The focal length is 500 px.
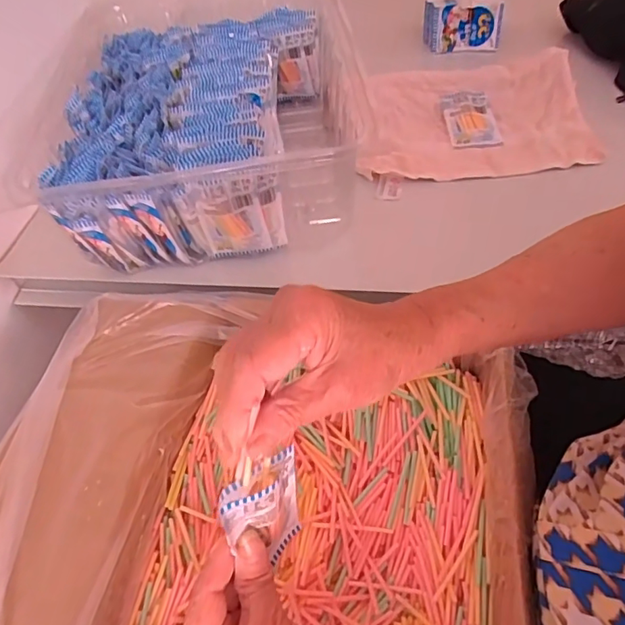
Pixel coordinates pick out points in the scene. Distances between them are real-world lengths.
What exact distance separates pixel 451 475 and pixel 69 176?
0.451m

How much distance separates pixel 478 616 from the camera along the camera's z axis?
1.154ft

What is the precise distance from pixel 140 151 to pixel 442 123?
15.54 inches

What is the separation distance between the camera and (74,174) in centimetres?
49.7

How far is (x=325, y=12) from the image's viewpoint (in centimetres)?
66.4

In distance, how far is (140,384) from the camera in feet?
1.403

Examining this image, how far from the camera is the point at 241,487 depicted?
0.279 metres

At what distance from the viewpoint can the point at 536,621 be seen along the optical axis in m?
0.308

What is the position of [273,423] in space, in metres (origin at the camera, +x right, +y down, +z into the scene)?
(-0.020, 0.057, 0.253)

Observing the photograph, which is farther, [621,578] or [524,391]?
[524,391]

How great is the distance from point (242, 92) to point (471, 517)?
525 mm

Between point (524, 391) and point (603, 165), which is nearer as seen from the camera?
point (524, 391)

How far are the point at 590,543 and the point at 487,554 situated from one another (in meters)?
0.101

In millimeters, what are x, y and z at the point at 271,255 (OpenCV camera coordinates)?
(-44, -61, 539)

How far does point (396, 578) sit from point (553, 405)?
508 millimetres

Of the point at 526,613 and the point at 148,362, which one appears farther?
the point at 148,362

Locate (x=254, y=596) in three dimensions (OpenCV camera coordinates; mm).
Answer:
(-33, 164, 288)

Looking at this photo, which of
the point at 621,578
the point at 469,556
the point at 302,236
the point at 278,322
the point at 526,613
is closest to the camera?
the point at 278,322

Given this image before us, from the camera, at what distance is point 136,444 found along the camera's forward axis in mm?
382

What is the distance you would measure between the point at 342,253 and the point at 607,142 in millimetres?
358

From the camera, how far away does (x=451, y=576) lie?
374 millimetres

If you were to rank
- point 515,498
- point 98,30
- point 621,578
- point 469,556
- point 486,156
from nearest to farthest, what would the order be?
point 621,578 → point 515,498 → point 469,556 → point 486,156 → point 98,30

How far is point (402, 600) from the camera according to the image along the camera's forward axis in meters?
0.375
